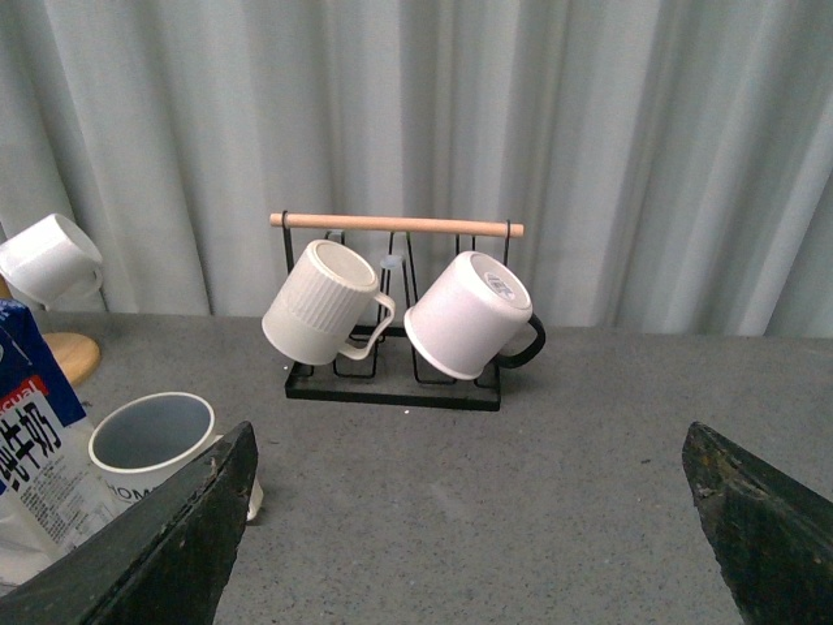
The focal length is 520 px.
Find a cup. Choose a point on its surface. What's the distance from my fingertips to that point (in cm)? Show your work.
Where the fingertips would meet: pixel (458, 435), depth ≈ 10.0 cm
Cup: pixel (326, 293), depth ≈ 46.0 cm
Ahead = object depth − fingertip depth = 46.0 − 10.0 = 36.0 cm
Right of the fingertips ≈ -8.9 cm
Down from the fingertips ≈ -4.5 cm
Total distance = √(ahead² + right² + down²) = √(36.0² + (-8.9)² + (-4.5)²) = 37.4 cm
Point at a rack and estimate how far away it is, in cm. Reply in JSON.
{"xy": [397, 378], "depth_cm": 57.7}
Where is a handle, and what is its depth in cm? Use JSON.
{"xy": [357, 354], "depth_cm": 52.5}
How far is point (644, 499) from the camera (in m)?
0.44
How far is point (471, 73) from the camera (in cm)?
57.1
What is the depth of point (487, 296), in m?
0.44
